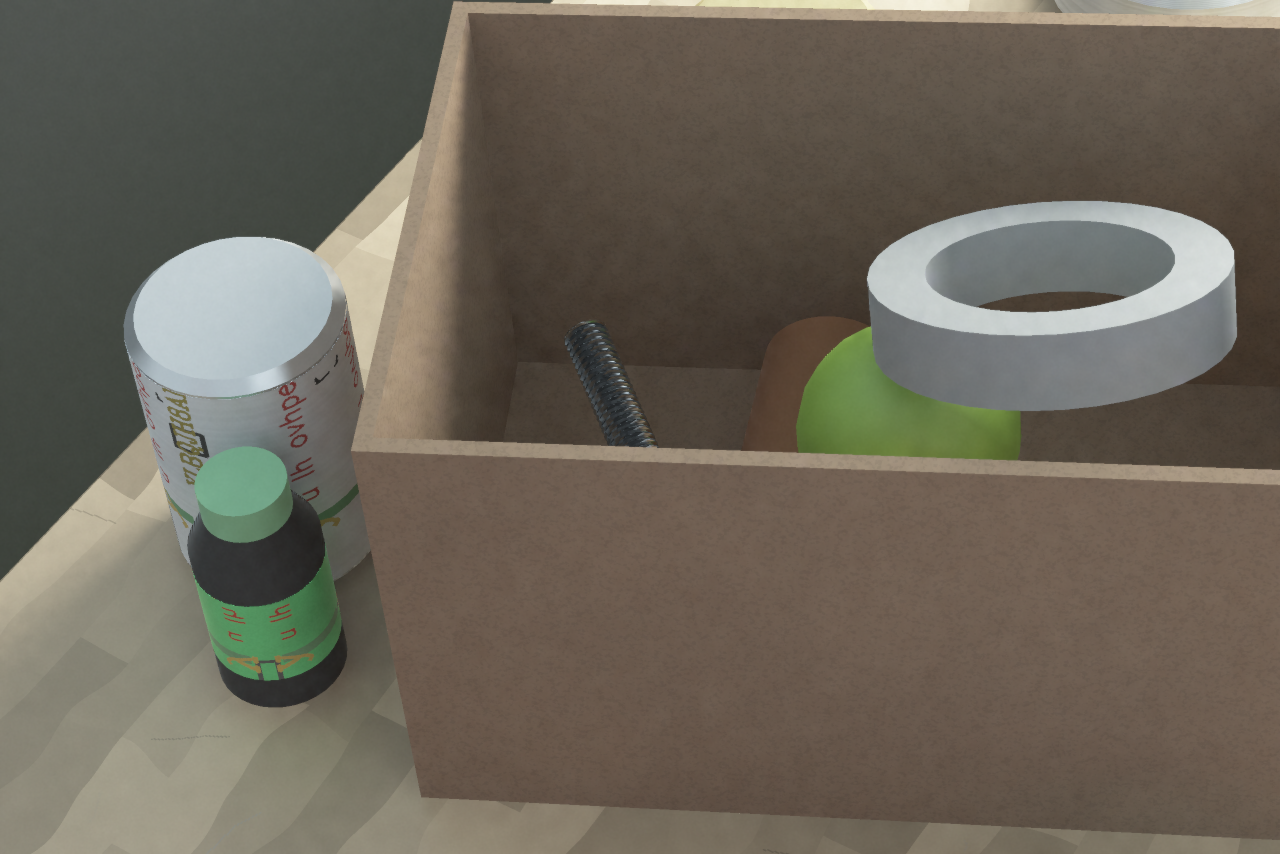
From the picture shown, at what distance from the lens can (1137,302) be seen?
0.985 meters

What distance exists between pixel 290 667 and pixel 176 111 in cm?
66.4

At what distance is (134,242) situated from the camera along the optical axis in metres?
1.730

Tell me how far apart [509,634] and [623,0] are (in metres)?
0.411

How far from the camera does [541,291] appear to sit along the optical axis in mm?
1196

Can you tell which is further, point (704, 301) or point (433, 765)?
point (704, 301)

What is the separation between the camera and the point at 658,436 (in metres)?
1.195

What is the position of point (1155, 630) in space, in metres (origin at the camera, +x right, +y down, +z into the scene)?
(0.153, 0.060, 0.993)

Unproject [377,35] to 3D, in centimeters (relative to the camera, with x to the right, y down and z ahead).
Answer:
(-14.6, -21.8, 186.1)

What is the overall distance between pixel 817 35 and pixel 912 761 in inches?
9.36

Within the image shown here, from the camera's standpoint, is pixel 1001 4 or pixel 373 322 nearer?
pixel 373 322

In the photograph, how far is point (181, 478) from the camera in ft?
3.681

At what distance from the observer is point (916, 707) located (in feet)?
3.389

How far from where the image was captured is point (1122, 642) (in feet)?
3.276

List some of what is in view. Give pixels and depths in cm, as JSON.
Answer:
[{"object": "can", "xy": [252, 376], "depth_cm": 108.1}, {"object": "bottle", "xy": [264, 581], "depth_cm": 108.1}]

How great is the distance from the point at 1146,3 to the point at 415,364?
1.295 ft

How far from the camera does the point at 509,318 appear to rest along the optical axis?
120.3 cm
